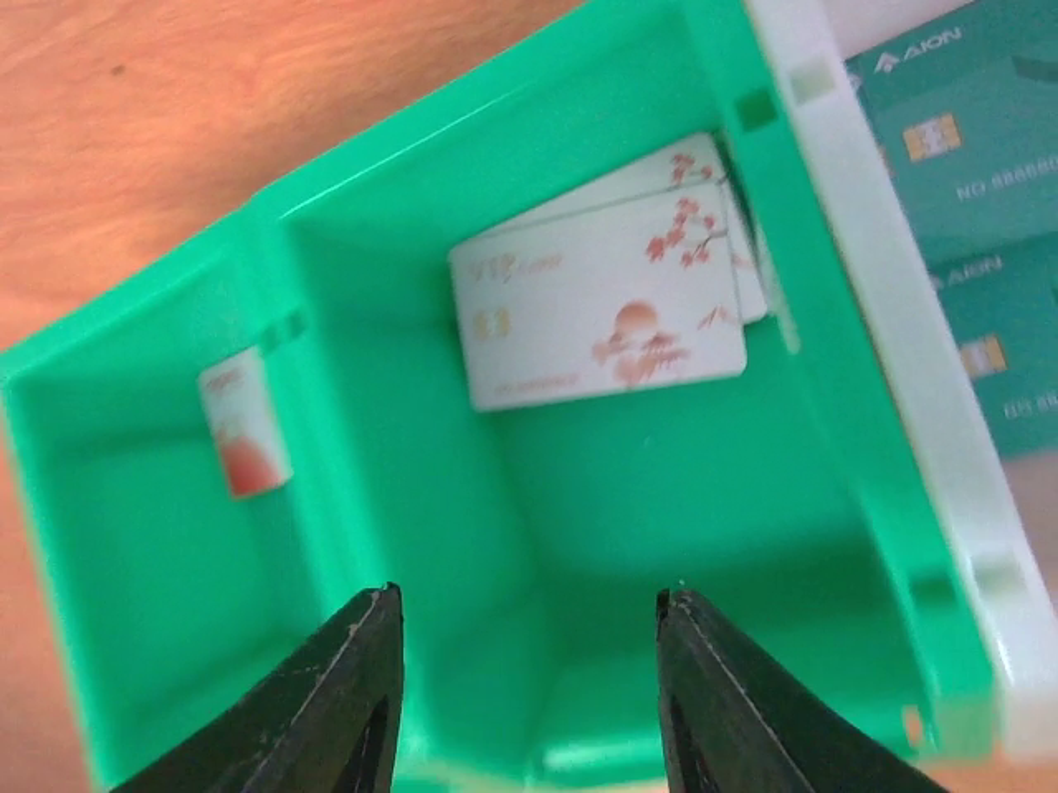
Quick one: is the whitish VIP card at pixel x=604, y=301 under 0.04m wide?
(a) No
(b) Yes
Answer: a
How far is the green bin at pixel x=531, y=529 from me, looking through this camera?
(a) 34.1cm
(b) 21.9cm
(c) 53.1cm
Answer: b
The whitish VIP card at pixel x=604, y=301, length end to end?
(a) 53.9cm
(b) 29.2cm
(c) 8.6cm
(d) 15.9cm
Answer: c
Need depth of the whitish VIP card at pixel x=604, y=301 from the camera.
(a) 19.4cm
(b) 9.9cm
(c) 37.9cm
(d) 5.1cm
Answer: a
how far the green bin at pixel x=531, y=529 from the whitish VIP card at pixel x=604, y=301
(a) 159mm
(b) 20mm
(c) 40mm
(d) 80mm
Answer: d
